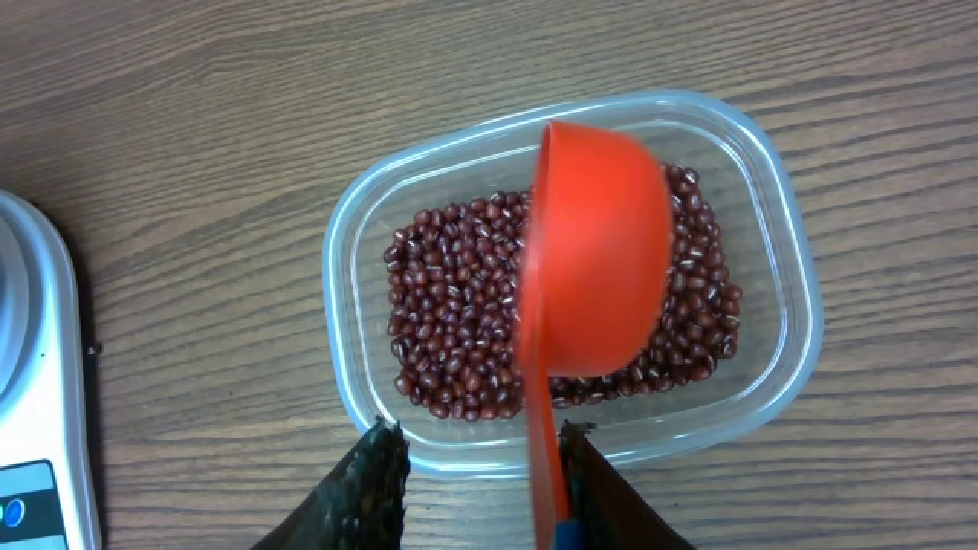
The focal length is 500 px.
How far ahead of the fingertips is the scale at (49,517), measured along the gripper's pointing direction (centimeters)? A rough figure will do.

10

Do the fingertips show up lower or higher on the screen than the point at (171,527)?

higher

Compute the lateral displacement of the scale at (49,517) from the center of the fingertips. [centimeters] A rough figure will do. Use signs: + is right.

-22

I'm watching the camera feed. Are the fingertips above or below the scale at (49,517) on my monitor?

above

